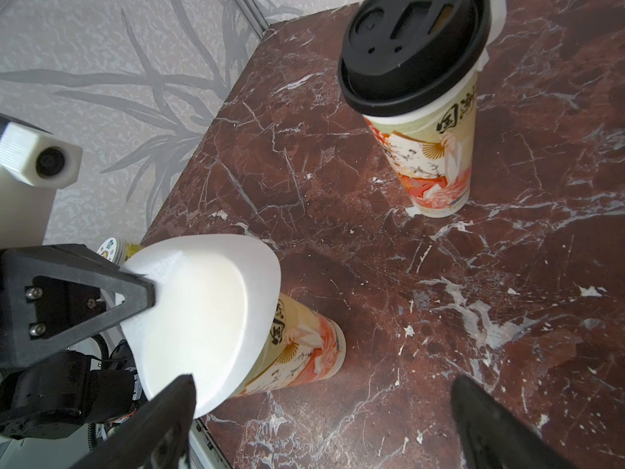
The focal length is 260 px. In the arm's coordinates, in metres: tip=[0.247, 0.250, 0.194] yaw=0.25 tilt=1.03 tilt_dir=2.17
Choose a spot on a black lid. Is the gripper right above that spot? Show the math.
Black lid: pixel (413, 46)
Spot straight below the gripper: (423, 384)
Gap right in the picture ≈ 0.054 m, after correcting for the viewing angle (in raw pixels, the point is left of the landing spot)
Gap up in the picture ≈ 0.146 m
Picture right, in the arm's axes = (cos(yaw), sin(yaw)) = (cos(0.25), sin(0.25)) = (0.969, 0.247)
Picture up, in the arm's axes = (-sin(yaw), cos(yaw)) = (-0.247, 0.969)
Move = gap right * picture right + gap up * picture up = 0.054 * (0.969, 0.247) + 0.146 * (-0.247, 0.969) = (0.016, 0.155) m
New position = tip + move = (0.247, 0.250) + (0.016, 0.155) = (0.263, 0.405) m
Distance to move = sqrt(0.016^2 + 0.155^2) = 0.156 m
Lined up (within 0.02 m)? 0.156 >= 0.02, so no
